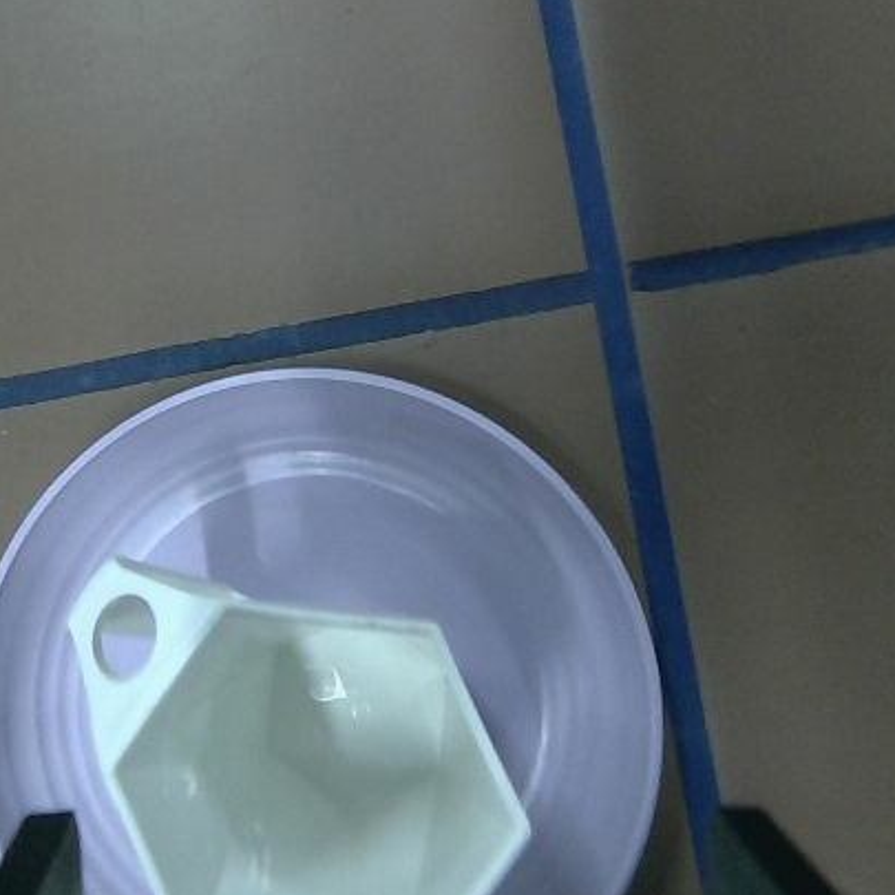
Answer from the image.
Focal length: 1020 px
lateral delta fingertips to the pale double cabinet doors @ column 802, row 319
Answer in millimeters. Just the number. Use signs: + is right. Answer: No pale double cabinet doors visible
Need the left-right offset of the plate @ column 557, row 580 wrt the fingertips. Answer in millimeters. Just the number. Use signs: + is right. Answer: +57
Find the cup. Give the pixel, then the depth in millimeters. Answer: column 301, row 801, 305 mm
